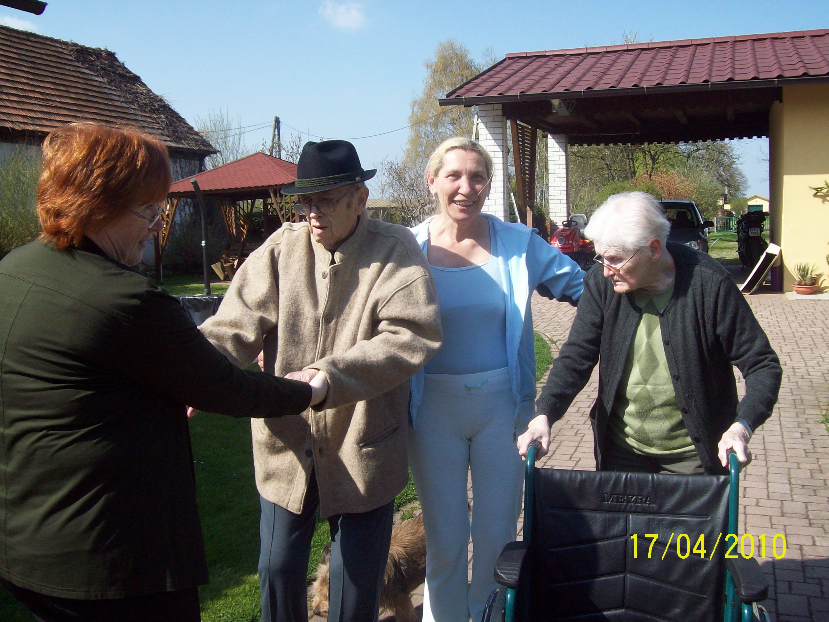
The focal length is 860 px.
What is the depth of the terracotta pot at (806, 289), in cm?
1268.5
